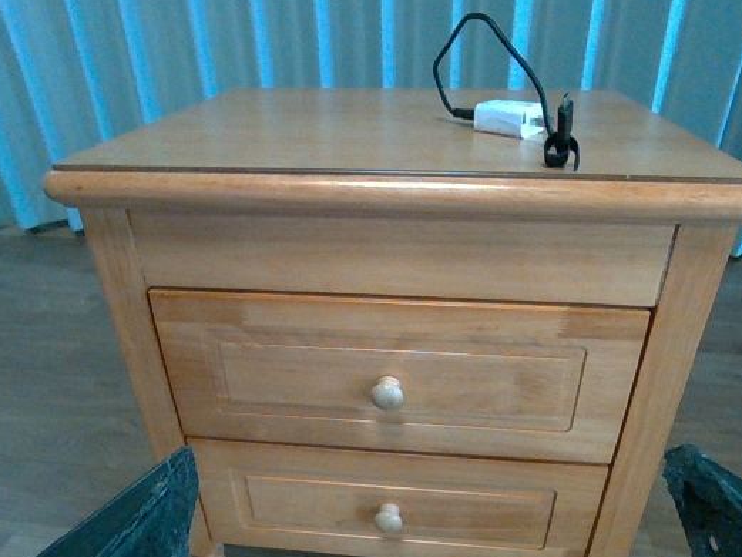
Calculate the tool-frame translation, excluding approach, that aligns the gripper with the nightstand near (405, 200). To center the nightstand near (405, 200) on the tool axis, the gripper moves 0.4 in to the right and 1.5 in down.
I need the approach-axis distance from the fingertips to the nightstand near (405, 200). Along the gripper's pointing direction, the nightstand near (405, 200) lies ahead of the fingertips by 11.2 in.
